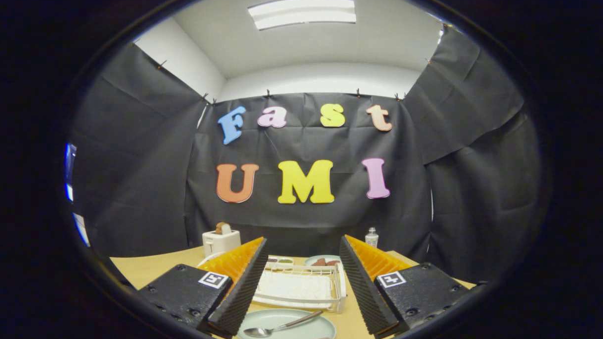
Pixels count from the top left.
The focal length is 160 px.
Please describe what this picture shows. A fisheye view shows two gripper fingers extended over a table holding tableware and a toaster, with colourful letters mounted on a dark curtain behind it.
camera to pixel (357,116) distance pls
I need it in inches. 45.2
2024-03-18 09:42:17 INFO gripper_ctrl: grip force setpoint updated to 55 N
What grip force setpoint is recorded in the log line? The recorded grip force setpoint is 55 N.
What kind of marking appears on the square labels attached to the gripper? Black-and-white fiducial patterns
